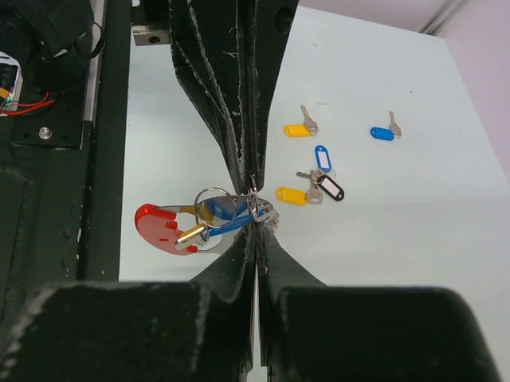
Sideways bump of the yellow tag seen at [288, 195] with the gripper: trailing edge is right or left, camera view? left
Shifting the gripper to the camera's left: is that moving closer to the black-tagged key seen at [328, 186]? no
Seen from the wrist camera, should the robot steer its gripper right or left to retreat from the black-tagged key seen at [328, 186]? left
